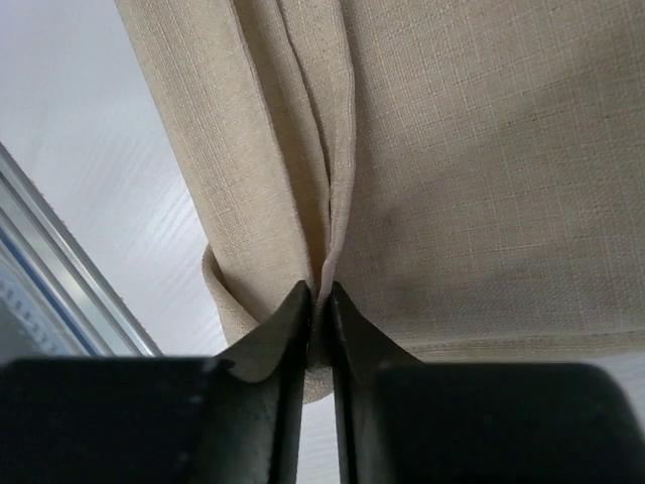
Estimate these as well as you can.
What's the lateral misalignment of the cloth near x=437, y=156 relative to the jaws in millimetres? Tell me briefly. Best guess: 39 mm right.
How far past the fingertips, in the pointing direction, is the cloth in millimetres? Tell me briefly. 19 mm ahead.
